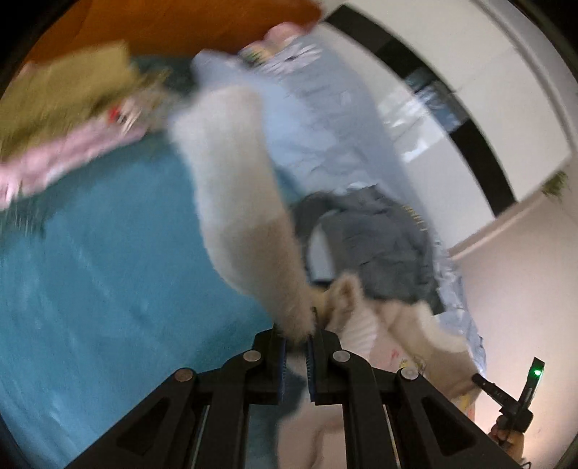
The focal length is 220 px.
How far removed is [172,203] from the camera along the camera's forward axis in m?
0.283

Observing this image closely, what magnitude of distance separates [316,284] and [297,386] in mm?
178

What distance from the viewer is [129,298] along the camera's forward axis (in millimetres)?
195

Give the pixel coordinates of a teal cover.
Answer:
(90, 271)

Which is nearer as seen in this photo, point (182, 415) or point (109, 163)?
point (182, 415)

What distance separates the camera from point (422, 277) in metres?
0.408

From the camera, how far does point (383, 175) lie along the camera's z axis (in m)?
0.831

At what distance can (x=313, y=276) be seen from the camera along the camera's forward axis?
37.2cm

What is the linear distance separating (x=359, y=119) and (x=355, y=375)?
0.864 meters

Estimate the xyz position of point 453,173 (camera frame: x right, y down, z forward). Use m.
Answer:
(1.138, -0.545, 1.176)

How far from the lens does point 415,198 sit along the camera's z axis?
97.2 cm

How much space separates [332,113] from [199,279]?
700 mm

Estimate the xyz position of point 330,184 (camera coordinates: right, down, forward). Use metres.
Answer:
(0.099, -0.166, 0.527)

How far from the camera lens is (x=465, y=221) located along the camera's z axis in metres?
1.310

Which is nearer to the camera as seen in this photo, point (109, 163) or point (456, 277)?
point (109, 163)

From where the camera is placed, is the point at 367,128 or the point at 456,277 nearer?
the point at 367,128

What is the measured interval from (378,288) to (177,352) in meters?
0.320

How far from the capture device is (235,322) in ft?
0.879
